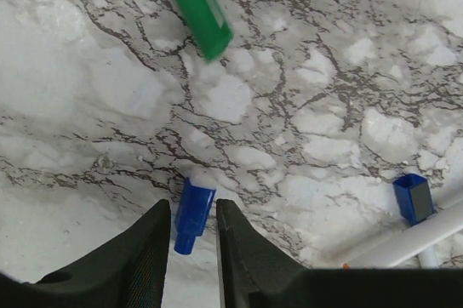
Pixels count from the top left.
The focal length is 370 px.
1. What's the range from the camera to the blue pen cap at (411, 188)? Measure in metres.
0.190 metres
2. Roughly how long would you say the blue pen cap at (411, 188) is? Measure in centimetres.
2.5 centimetres
